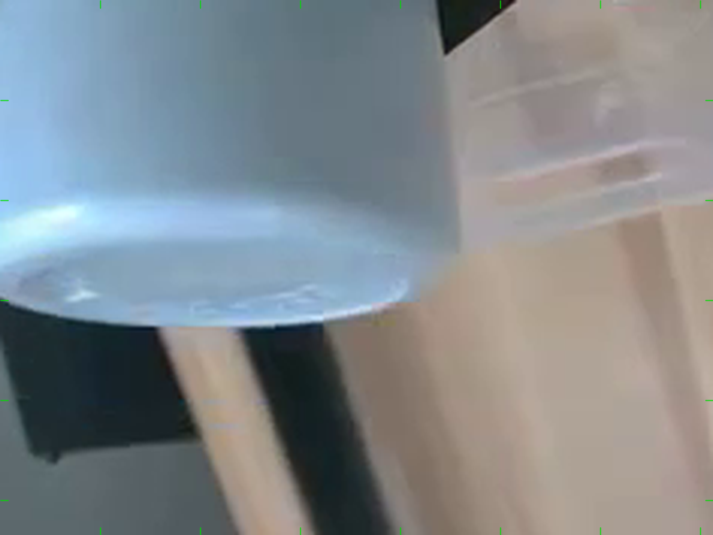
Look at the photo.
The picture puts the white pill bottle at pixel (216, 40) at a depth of 6.9 cm.
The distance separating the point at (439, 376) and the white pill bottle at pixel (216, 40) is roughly 21.8 cm.
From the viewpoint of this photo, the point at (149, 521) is 126.3 cm away.
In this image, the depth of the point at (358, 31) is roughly 7.3 cm.
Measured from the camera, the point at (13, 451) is 123.1 cm away.
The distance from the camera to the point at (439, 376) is 27.9 cm.
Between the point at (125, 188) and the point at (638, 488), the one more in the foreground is the point at (125, 188).
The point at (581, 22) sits 24.5 cm from the camera.
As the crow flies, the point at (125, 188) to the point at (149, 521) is 126.4 cm.
